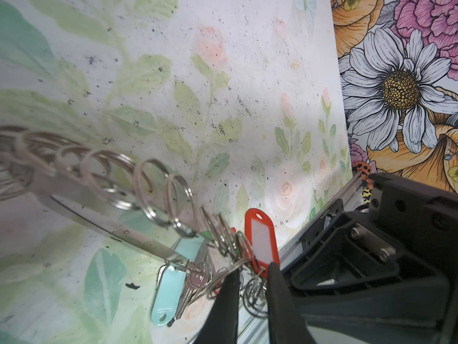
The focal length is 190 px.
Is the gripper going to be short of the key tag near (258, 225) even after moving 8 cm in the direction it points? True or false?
False.
